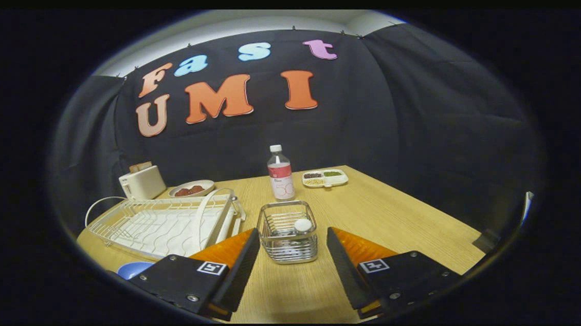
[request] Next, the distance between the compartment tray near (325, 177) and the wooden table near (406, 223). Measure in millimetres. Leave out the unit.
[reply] 336
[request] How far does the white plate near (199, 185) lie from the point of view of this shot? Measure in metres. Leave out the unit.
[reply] 0.622
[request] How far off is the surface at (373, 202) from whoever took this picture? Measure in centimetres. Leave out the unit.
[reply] 39.5
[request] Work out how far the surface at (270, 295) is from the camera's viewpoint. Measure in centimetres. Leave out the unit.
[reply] 15.5
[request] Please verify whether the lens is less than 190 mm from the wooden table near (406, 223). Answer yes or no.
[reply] no
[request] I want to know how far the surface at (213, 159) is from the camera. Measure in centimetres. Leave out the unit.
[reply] 76.4
